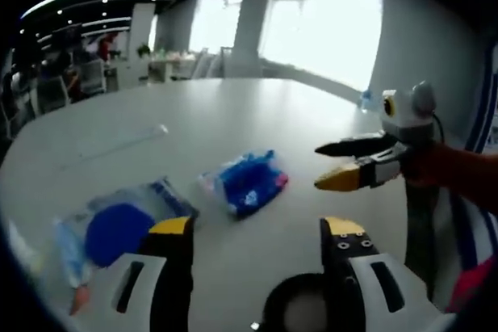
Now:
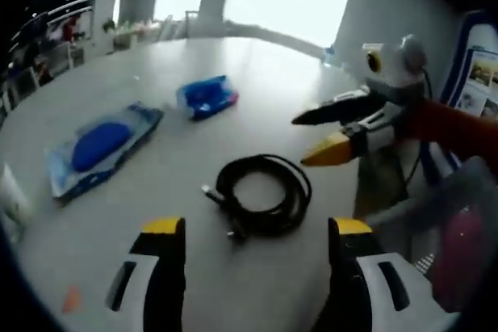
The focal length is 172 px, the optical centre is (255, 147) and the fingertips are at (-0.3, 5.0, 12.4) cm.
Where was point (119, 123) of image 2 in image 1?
[140, 211]
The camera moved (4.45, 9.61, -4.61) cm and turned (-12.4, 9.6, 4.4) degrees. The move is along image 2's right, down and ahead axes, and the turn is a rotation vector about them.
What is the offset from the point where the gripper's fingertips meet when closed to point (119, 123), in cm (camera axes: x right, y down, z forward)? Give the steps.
Same point in image 1: (140, 211)
Lens distortion: too large to triangulate
Depth ≈ 20.9 cm
Right of the camera ≈ -21.9 cm
Down from the camera ≈ -3.7 cm
Offset = (right, down, depth) − fingertips = (-21.9, -3.7, 20.9) − (-0.3, 5.0, 12.4) = (-21.6, -8.7, 8.5) cm
Would the fingertips close on that exact spot? no
